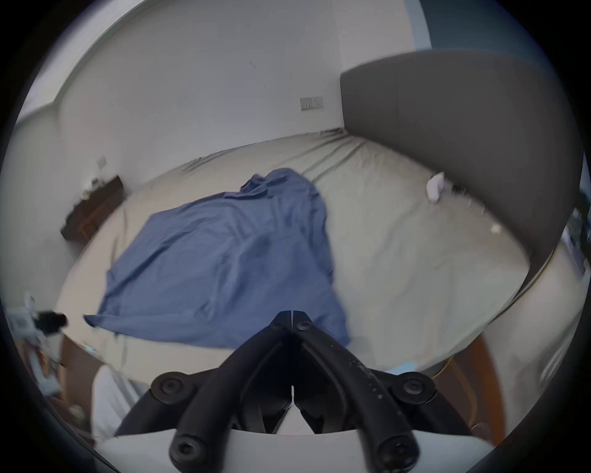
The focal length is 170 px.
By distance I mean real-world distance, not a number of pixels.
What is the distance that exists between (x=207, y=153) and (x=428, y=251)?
153.9 centimetres

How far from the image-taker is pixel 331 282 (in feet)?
0.819

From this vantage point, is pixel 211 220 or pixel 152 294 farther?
pixel 211 220

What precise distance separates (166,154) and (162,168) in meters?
0.146

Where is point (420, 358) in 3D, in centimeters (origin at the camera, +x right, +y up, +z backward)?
(14.9, -14.5, -13.9)

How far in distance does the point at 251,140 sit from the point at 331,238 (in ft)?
4.170

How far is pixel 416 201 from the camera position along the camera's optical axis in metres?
0.355

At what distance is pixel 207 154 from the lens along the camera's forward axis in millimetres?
1224

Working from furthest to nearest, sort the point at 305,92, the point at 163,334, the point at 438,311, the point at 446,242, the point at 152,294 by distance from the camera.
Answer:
the point at 305,92 → the point at 152,294 → the point at 446,242 → the point at 163,334 → the point at 438,311

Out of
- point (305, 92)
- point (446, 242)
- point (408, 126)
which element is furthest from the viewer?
point (305, 92)

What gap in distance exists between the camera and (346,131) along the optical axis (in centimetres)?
103.6

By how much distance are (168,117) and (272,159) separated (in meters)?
1.105

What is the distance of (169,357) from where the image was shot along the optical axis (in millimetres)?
188

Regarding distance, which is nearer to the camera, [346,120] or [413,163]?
[413,163]

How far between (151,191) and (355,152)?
1.398m

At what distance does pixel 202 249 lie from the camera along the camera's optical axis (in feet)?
1.180

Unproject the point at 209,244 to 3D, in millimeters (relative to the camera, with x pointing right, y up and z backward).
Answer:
(-195, -18, -365)

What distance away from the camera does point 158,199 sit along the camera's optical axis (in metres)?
0.767

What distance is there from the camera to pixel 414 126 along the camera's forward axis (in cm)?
46.7

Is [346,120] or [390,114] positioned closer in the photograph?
[390,114]

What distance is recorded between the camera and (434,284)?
0.203 meters

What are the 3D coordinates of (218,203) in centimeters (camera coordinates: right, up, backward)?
(-23.4, 10.2, -49.5)

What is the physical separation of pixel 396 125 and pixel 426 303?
2.371 feet
